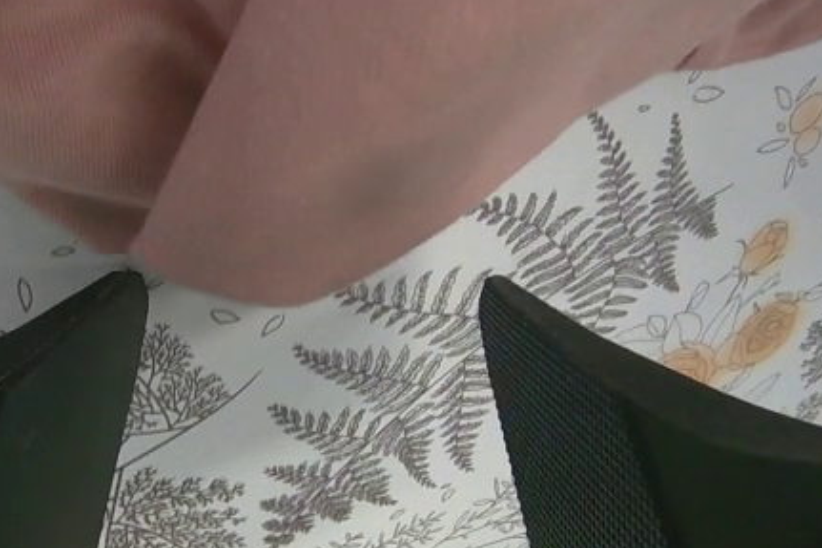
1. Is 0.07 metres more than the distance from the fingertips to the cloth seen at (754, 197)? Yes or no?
No.
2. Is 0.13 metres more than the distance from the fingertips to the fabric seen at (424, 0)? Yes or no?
Yes.
